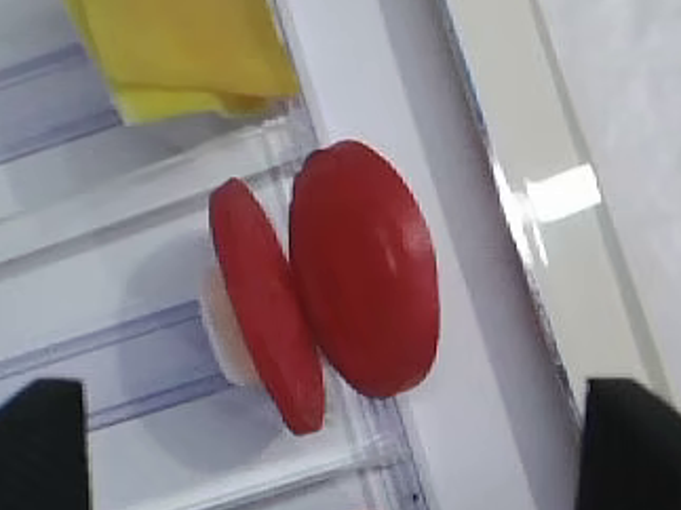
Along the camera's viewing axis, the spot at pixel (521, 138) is 0.366 metres out.
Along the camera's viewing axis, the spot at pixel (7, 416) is 0.106 metres out.
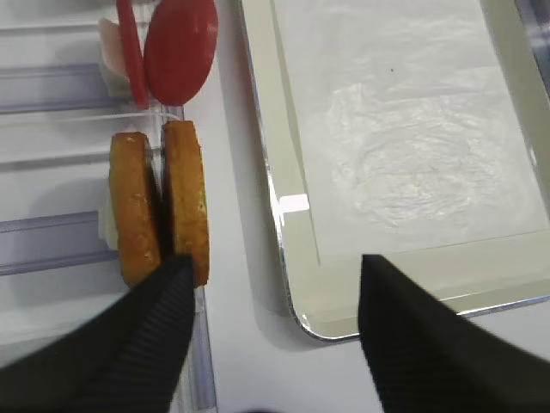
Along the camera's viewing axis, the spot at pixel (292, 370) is 0.296 metres out.
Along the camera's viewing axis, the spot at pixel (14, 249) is 0.285 metres out.
